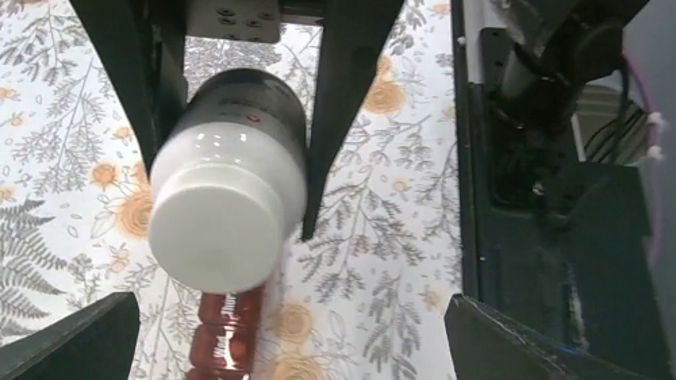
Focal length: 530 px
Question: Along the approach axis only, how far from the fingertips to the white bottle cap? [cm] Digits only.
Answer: 1.6

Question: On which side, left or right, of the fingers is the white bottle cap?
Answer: left

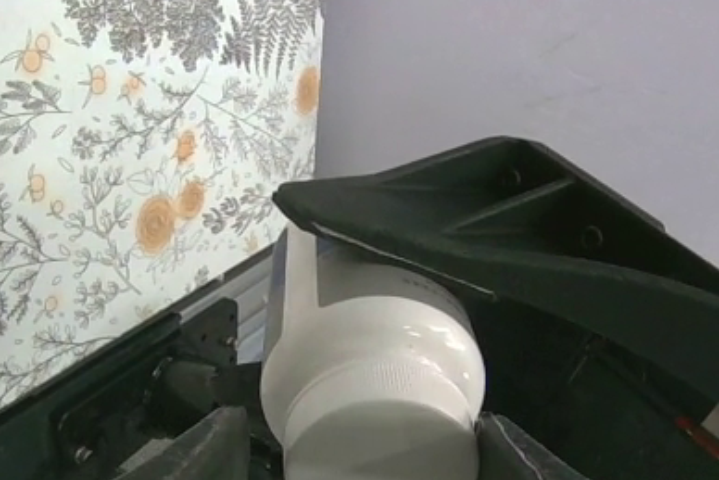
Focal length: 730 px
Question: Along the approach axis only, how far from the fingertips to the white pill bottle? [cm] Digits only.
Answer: 0.5

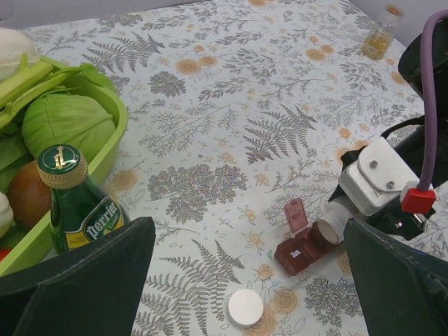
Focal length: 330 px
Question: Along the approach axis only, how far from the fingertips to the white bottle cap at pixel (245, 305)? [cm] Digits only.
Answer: 4.5

